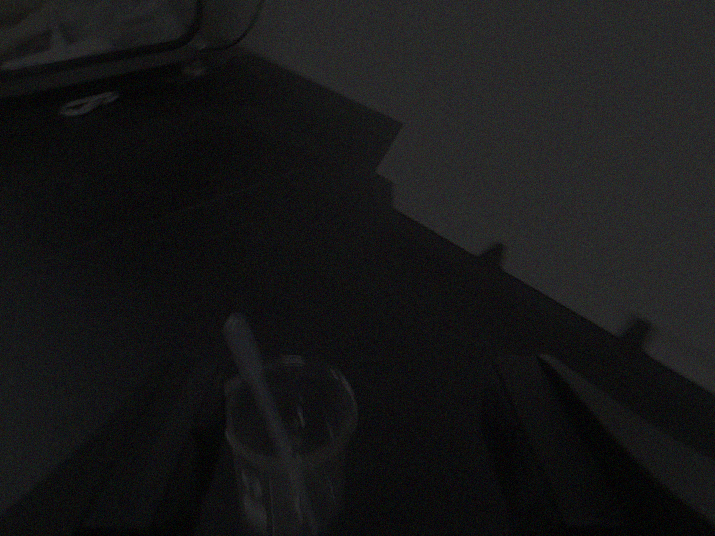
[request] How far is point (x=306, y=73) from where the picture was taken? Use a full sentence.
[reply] The photo places point (x=306, y=73) at a depth of 1045mm.
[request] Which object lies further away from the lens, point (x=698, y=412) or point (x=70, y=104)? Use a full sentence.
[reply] Comparing how far point (x=698, y=412) and point (x=70, y=104) are from the camera, the farther is point (x=70, y=104).
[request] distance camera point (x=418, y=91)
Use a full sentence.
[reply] In camera coordinates, point (x=418, y=91) has a depth of 825mm.
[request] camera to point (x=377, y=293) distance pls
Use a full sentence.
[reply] Along the camera's viewing axis, point (x=377, y=293) is 542mm out.
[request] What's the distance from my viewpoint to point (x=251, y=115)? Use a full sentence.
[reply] Point (x=251, y=115) sits 874mm from the camera.
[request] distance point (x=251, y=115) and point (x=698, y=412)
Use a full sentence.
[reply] distance from point (x=251, y=115) to point (x=698, y=412) is roughly 706mm
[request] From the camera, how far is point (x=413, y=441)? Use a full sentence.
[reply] Seen from the camera, point (x=413, y=441) lies at a depth of 392mm.
